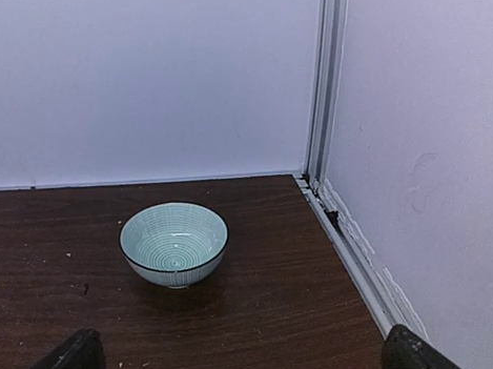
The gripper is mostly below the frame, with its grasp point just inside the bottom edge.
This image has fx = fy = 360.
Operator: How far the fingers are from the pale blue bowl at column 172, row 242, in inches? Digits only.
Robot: 12.1
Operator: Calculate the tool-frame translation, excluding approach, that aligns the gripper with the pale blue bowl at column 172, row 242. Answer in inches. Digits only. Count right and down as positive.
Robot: (-2.9, 6.0)
